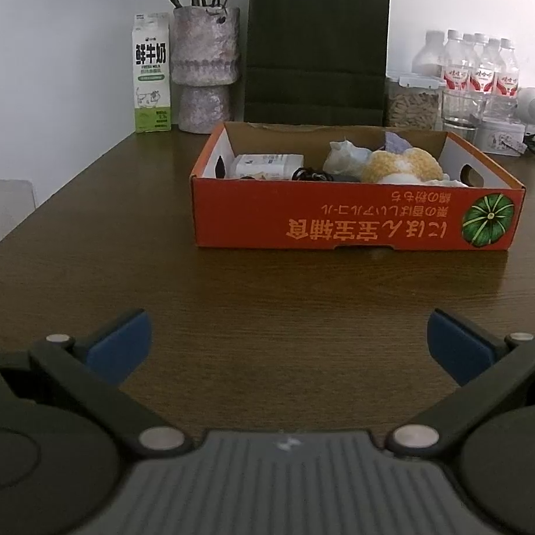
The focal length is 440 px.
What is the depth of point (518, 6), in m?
0.785
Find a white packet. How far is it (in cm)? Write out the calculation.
Position in the image: (267, 166)
Opposite edges: (234, 167), (302, 167)
Span in pixels = 302 - 234 = 68 px
Real span ≈ 8.0 cm
Depth = focal length × real span / span in pixels = 440 × 8.0 / 68 = 51.8 cm
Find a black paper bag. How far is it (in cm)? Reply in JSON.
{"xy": [317, 42], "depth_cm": 73.8}
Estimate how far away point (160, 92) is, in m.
0.800
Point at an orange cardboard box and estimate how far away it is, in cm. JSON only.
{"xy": [352, 216], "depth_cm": 39.7}
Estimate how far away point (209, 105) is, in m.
0.799
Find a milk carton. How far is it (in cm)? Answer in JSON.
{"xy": [151, 79], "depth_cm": 78.6}
